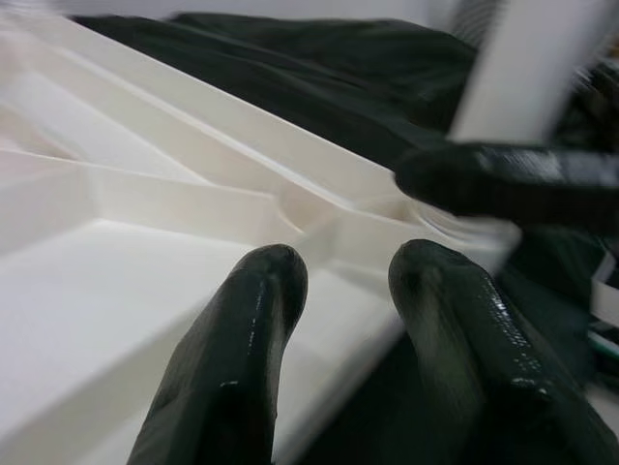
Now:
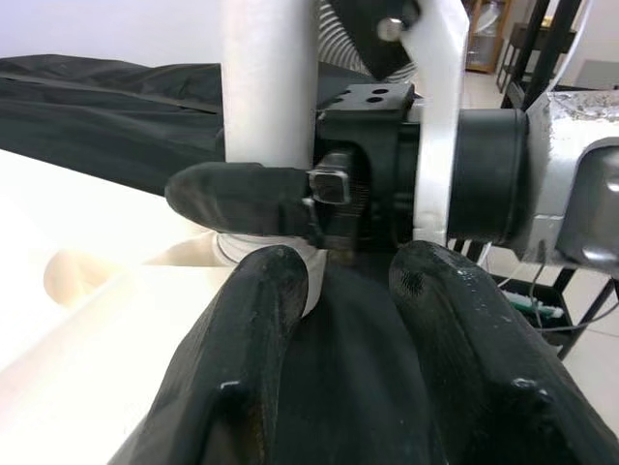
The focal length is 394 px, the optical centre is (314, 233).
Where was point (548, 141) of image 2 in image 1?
out of view
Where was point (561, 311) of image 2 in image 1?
out of view
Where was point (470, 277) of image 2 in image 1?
on the gripper
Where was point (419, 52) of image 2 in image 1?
out of view
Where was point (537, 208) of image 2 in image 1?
out of view
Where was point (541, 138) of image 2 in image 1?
out of view
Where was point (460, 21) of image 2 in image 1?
out of view
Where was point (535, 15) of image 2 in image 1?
out of view
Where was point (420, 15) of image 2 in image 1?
out of view
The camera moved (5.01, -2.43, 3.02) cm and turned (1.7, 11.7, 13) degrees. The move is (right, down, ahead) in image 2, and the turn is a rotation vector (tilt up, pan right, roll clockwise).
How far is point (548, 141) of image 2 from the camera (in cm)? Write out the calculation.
In image 1: out of view, so can't triangulate
Estimated depth ≈ 9.9 cm
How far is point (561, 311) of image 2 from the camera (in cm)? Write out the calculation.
In image 1: out of view, so can't triangulate
Estimated depth ≈ 90.2 cm
